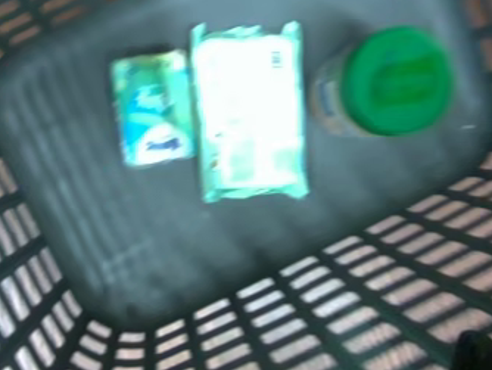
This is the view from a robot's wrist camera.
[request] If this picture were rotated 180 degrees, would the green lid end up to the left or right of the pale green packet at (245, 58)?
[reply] Left
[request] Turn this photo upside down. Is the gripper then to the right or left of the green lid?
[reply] Right
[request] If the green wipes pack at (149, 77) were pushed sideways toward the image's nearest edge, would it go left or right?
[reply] Left
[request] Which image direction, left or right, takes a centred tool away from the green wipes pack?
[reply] Right
